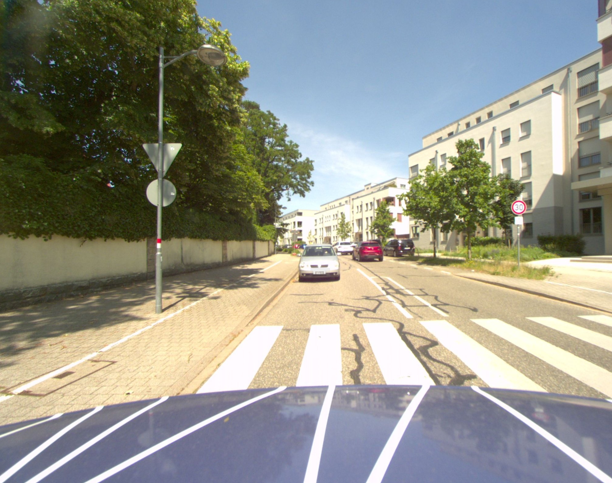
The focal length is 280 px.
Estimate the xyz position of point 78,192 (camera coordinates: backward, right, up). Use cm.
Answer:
(-784, -580, 126)

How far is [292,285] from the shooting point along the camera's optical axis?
1091 cm

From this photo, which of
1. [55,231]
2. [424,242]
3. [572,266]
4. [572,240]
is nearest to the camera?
[55,231]

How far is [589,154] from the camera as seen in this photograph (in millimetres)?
20717

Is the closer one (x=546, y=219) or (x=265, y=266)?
(x=265, y=266)

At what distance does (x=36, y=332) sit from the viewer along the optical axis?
5643 mm

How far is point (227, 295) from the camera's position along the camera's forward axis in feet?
27.7

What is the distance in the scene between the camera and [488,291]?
800 cm

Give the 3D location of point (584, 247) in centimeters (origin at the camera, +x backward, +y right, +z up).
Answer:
(-2076, 2314, -49)

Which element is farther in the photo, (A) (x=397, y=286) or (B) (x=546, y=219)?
(B) (x=546, y=219)

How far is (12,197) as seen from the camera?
6582 mm

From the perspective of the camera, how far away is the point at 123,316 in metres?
6.57

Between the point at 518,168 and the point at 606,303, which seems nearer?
the point at 606,303

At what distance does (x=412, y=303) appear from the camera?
688 centimetres

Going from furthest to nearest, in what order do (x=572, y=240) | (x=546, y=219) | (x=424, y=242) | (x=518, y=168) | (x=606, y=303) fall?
(x=424, y=242), (x=518, y=168), (x=546, y=219), (x=572, y=240), (x=606, y=303)

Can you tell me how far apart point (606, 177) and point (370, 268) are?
14383 mm

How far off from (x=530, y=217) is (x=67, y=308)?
103 ft

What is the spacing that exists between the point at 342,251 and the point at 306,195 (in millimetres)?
9526

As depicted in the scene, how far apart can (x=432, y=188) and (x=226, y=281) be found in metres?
14.3

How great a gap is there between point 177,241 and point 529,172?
29.2 m

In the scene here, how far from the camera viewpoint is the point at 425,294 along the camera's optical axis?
316 inches

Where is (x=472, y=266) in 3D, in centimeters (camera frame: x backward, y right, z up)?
(-1300, 833, -126)

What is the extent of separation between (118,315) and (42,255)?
267 centimetres
